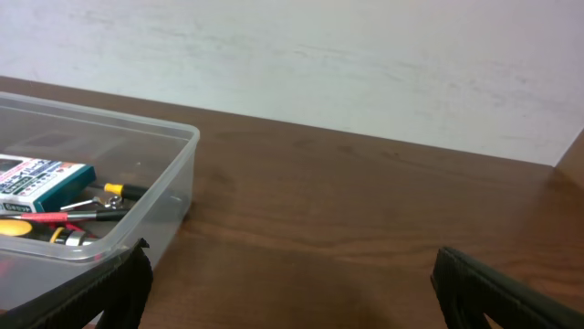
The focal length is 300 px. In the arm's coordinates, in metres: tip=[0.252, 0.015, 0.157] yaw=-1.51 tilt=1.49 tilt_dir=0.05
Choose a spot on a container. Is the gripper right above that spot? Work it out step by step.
Container: at (137, 147)
Going straight down, the gripper lands: below the image
Offset right in the image ≈ -0.166 m
Offset up in the image ≈ 0.237 m
Image right, in the arm's axes = (cos(yaw), sin(yaw)) = (cos(-1.51), sin(-1.51)) = (0.061, -0.998)
Image up, in the arm's axes = (-sin(yaw), cos(yaw)) = (0.998, 0.061)
Move = offset right × image right + offset up × image up = -0.166 × (0.061, -0.998) + 0.237 × (0.998, 0.061) = (0.226, 0.180) m
Goal = tip + move = (0.252, 0.015) + (0.226, 0.180) = (0.478, 0.195) m
Length of the move = √(0.226² + 0.180²) = 0.289 m
Lined up (within 0.02 m)? 0.289 ≥ 0.02, so no
